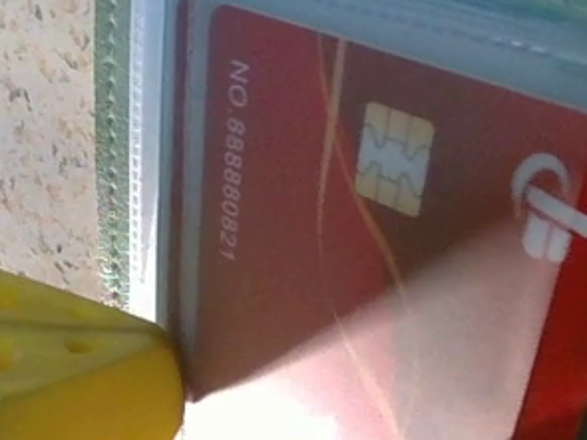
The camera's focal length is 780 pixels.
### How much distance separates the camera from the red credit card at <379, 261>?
About 3.6 inches.

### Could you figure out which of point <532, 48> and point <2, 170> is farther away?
Point <2, 170>.

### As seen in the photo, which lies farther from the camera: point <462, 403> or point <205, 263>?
Point <205, 263>.

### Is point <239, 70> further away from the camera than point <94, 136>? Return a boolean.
False

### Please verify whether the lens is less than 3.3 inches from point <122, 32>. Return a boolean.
False

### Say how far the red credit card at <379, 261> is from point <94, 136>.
About 2.8 inches.

